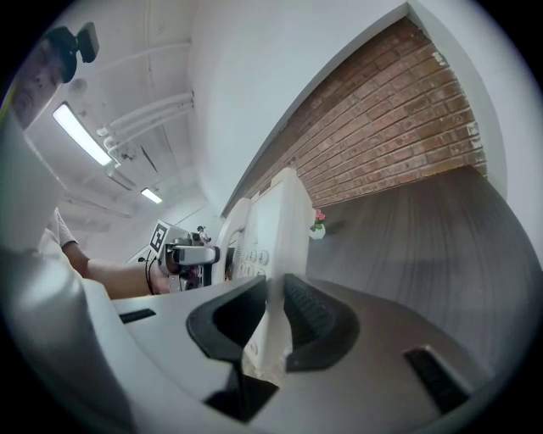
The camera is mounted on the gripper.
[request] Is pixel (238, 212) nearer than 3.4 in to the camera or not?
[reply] No.
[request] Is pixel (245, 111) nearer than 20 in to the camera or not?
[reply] No.
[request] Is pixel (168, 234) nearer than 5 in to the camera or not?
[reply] No.
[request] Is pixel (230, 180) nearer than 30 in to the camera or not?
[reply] No.
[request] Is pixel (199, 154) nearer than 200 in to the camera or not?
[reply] Yes.
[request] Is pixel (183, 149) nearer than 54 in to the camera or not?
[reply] No.
